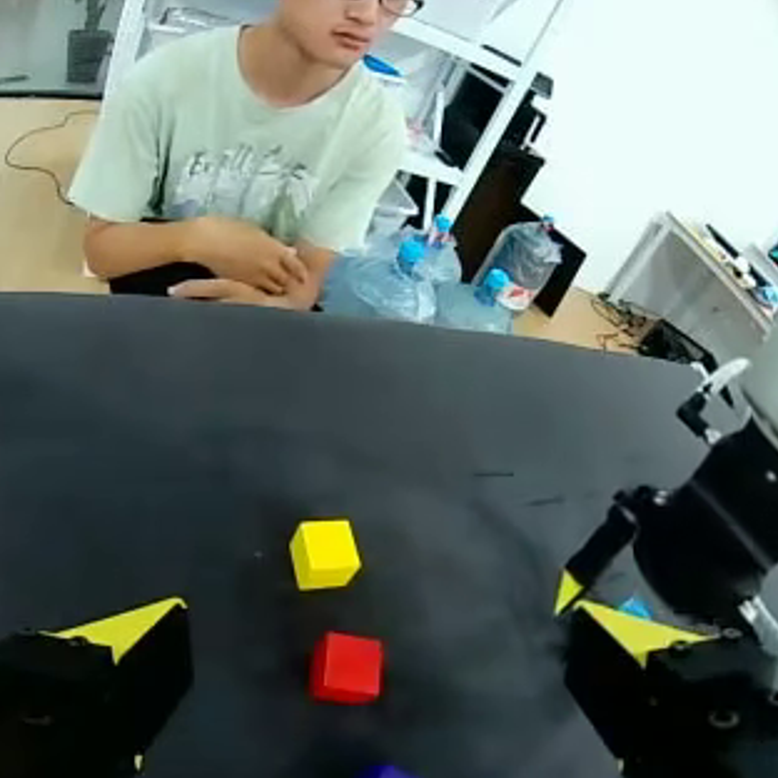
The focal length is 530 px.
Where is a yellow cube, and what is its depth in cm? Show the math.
Pixel: (322, 549)
Edges: (293, 557), (358, 551)
Span in the image = √((358 - 293)² + (557 - 551)²) = 65 px
True span ≈ 3.7 cm
Distance from the camera = focal length · true span / span in the image = 530 · 3.7 / 65 = 30.2 cm
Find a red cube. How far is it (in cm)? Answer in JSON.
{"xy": [345, 669], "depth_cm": 24.4}
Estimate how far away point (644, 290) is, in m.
2.977
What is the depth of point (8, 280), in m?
1.343
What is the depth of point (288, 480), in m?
0.344
